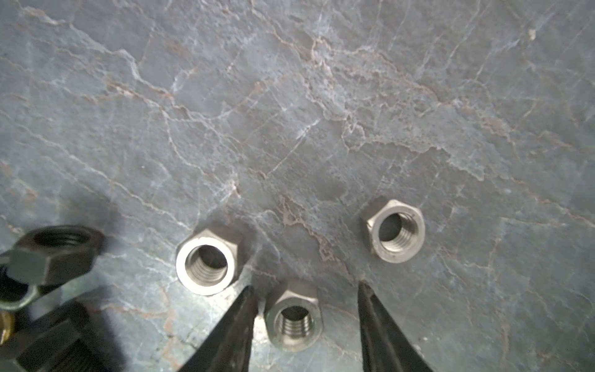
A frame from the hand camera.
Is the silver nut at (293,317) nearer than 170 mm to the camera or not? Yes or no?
Yes.
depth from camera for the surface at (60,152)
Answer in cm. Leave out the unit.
8.6
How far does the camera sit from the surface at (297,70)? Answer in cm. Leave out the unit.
8.9
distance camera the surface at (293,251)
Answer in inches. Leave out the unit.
3.8
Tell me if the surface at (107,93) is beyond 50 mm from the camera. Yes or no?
Yes.
